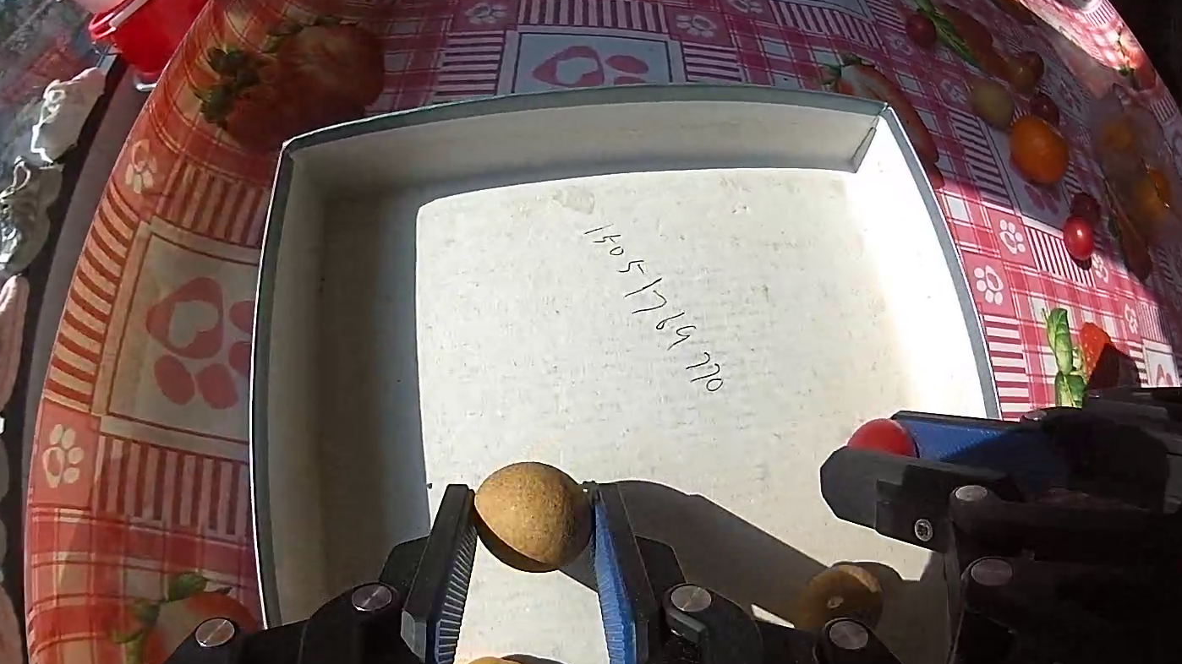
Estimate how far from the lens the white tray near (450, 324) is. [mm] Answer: About 157 millimetres.
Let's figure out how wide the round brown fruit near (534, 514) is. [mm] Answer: About 24 millimetres.
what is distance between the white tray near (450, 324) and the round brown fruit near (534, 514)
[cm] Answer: About 7.2 centimetres.
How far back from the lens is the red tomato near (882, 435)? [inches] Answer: About 4.5 inches.
